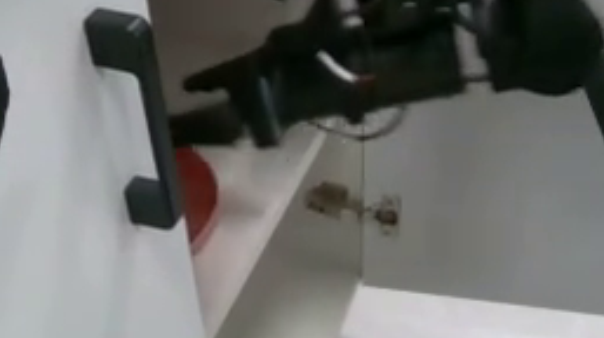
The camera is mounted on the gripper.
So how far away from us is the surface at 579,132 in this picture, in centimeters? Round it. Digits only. 70
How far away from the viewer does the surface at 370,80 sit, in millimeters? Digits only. 456
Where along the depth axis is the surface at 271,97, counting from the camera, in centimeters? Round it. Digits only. 46
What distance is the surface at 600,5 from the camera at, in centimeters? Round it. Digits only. 63
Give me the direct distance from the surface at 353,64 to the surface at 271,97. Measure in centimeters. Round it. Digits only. 5
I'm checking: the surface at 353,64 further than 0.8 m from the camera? No
